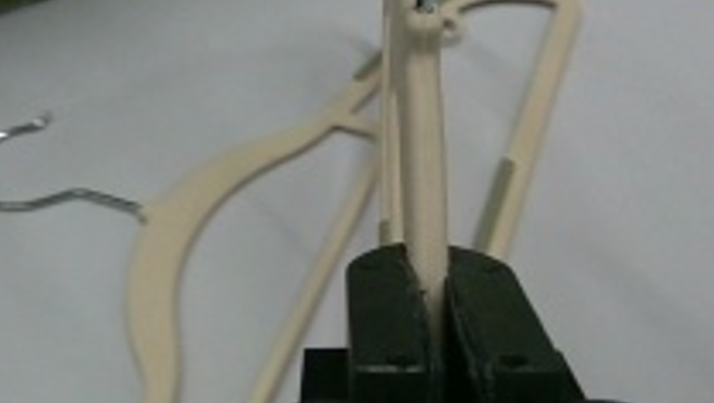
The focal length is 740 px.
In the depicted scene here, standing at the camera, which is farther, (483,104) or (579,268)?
(483,104)

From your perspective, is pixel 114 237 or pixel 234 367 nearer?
pixel 234 367

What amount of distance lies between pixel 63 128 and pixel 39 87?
0.031 metres

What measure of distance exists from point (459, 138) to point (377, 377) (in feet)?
0.791

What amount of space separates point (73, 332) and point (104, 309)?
1.3cm

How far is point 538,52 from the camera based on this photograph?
14.03 inches

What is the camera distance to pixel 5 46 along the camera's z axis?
0.343 m

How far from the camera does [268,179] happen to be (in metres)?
0.290

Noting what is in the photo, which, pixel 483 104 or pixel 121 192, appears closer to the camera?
pixel 121 192

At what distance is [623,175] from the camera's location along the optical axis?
300 millimetres

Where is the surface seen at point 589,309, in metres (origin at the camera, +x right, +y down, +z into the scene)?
(0.080, 0.037, 0.254)

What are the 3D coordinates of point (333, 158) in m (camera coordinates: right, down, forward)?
(-0.010, -0.017, 0.300)

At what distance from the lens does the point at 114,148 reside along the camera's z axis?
29.9 cm

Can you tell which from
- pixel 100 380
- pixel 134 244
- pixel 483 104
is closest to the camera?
pixel 100 380

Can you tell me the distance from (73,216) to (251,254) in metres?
0.069

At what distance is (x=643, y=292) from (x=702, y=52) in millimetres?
158

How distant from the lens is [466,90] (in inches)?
13.20

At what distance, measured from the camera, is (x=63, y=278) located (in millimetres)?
253

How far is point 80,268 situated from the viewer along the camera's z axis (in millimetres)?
257

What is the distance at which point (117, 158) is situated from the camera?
0.295 m

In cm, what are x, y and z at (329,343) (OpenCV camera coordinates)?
(-0.9, 4.6, 23.9)

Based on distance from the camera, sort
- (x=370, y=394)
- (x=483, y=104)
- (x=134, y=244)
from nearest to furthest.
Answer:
1. (x=370, y=394)
2. (x=134, y=244)
3. (x=483, y=104)

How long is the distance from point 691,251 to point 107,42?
26.6 centimetres
